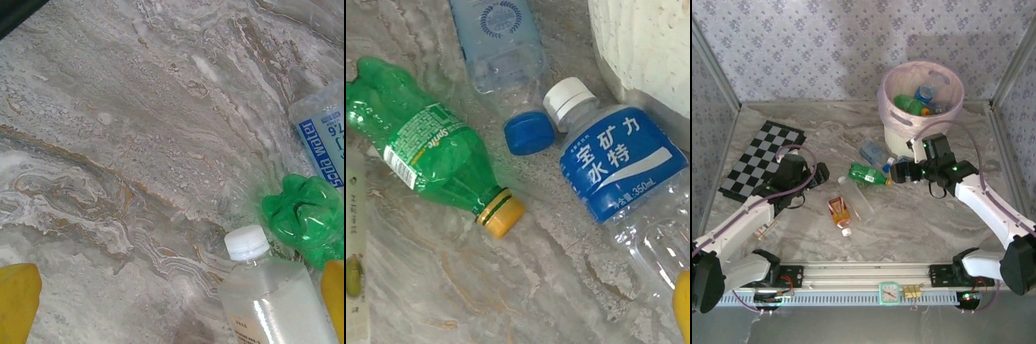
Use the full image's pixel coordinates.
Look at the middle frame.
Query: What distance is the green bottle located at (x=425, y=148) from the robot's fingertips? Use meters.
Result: 0.144 meters
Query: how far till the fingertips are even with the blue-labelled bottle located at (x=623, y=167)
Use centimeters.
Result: 9.6 centimeters
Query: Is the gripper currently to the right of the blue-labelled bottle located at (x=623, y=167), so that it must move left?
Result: No
